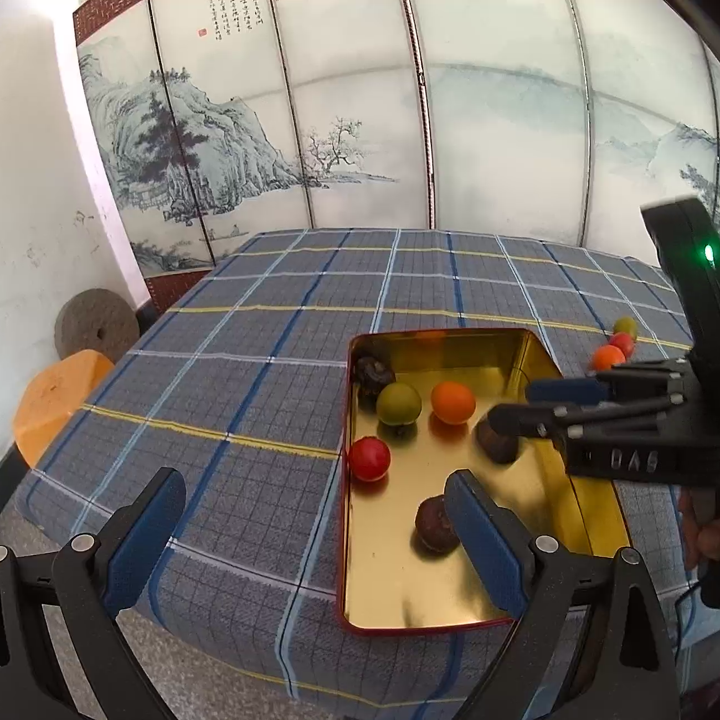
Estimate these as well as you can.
Check whether the width of the green fruit at (399, 403) is under 1.8 cm. Return a boolean. false
Please report the distance between the lens and the plaid cloth at (230, 393). Report lengths in centimeters. 34.3 cm
Estimate the camera's range to the dark fruit at (436, 533). Report lengths in centimeters. 17.9 cm
